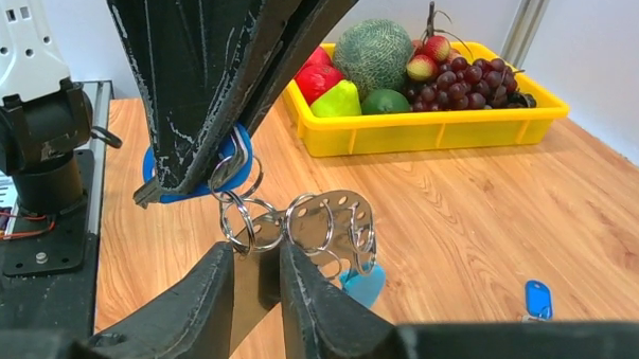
**Question:** If the blue segment at column 228, row 148 and the blue key at column 539, row 303 were packed into a tray keeping their left-to-right order from the photo, which end would the blue key at column 539, row 303 go in, right or left?
**Answer:** right

**Question:** Which way would a fan aimed from the blue segment at column 228, row 148 at the blue key at column 539, row 303 push the air, right or left as seen by the camera?
**Answer:** right

**Question:** If a photographer sorted just the blue segment at column 228, row 148 and the blue key at column 539, row 303 into near and far layers, would the blue segment at column 228, row 148 go in the foreground or the background?
**Answer:** the foreground

